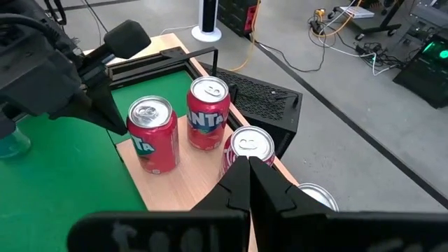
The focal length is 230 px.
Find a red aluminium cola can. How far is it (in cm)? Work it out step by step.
Location: (249, 143)
Edge pixels: (223, 153), (273, 142)
Size in the image = sqrt((273 - 223)**2 + (153 - 142)**2) = 51 px
True size ~ 6.4 cm
Distance from the camera = focal length * true size / size in the image = 230 * 6.4 / 51 = 28.9 cm
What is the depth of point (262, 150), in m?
0.28
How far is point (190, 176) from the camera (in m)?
0.37
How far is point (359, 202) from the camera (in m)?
1.32
